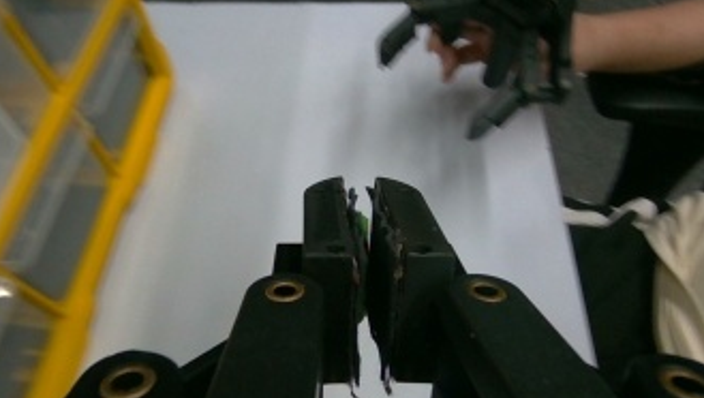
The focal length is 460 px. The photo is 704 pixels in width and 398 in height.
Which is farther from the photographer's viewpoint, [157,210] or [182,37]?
[182,37]

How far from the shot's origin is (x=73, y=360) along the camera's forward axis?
300mm

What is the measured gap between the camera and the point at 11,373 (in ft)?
0.844

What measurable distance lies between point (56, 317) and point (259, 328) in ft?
1.004

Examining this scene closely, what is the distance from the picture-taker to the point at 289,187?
39.7 cm

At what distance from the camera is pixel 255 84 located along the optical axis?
0.464 m

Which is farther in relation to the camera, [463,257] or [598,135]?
[598,135]

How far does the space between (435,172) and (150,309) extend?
0.256 m

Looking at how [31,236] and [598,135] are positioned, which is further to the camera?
[598,135]

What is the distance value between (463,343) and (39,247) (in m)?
0.300

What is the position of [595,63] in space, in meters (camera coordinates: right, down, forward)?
(0.205, -0.115, 0.409)

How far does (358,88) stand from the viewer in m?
0.461

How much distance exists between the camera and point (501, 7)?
1.080 ft

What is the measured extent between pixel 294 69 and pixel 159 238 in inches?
8.71

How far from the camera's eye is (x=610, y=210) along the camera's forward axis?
456 millimetres

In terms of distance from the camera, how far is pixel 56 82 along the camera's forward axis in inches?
11.29

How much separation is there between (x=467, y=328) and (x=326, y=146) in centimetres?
36.4

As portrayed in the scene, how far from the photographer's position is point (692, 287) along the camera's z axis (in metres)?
0.363

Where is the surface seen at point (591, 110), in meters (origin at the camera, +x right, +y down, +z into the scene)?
(0.637, -0.237, 1.296)

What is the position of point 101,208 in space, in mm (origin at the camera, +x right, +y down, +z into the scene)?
(-199, 8, 350)

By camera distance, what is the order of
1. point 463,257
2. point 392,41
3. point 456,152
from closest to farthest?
point 392,41, point 463,257, point 456,152

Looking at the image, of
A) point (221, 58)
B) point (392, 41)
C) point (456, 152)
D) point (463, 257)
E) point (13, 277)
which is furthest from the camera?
point (221, 58)

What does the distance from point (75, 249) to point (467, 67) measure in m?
0.391
